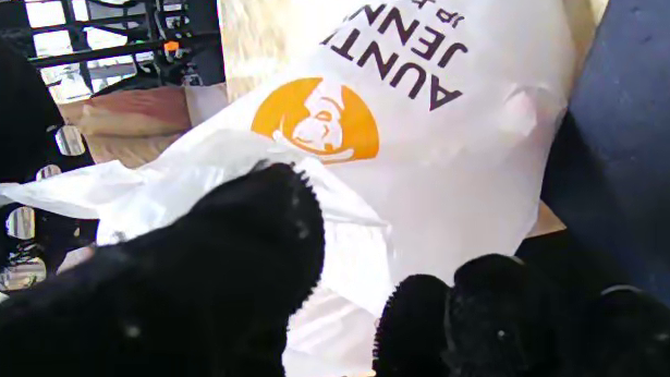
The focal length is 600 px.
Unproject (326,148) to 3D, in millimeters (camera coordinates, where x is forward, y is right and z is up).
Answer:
(207, -3, 13)

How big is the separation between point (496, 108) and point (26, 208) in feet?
0.60

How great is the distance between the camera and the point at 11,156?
0.27m

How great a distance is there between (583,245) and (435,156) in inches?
2.68

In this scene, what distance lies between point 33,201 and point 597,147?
0.696ft

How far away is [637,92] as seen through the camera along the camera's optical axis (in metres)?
0.19

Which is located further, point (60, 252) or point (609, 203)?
point (60, 252)

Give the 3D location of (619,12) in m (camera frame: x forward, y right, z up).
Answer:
(0.197, 0.089, 0.054)

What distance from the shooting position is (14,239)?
23.0 centimetres

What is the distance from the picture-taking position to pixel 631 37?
0.19 meters

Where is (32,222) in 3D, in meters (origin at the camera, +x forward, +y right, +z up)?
(0.236, -0.122, -0.014)

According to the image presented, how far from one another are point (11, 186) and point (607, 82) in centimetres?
22.3

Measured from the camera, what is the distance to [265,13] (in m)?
0.66

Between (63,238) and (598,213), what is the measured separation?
209 mm

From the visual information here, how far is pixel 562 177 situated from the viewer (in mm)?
231

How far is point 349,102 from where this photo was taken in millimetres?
213

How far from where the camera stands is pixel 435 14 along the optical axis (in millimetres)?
222

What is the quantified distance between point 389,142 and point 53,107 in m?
0.18

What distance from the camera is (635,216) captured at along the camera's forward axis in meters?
0.20
